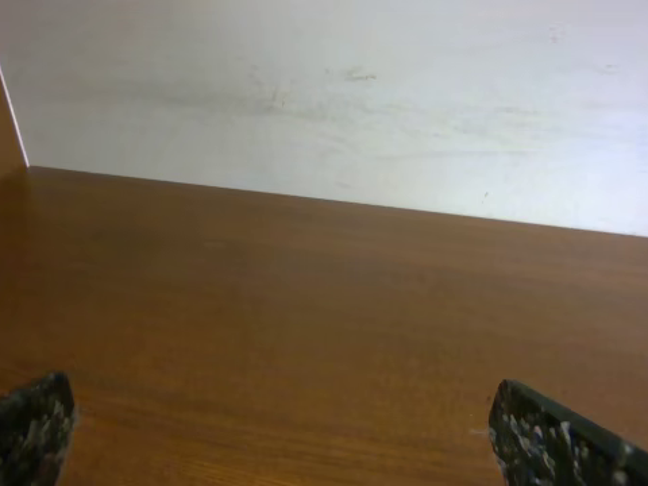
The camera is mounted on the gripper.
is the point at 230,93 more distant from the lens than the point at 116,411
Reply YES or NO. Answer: YES
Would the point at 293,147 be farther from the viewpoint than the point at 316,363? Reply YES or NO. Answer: YES
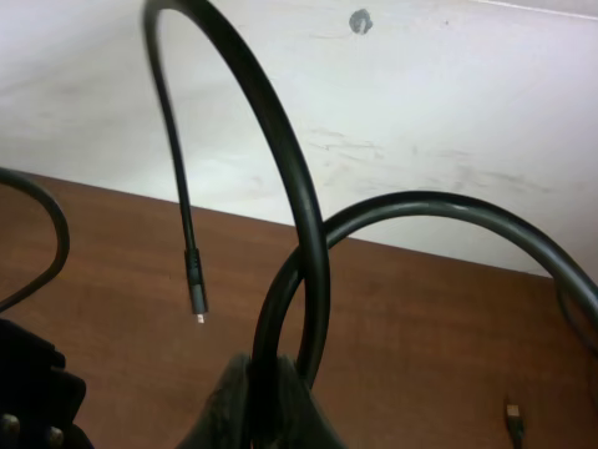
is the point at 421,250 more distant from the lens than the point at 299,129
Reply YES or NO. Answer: YES
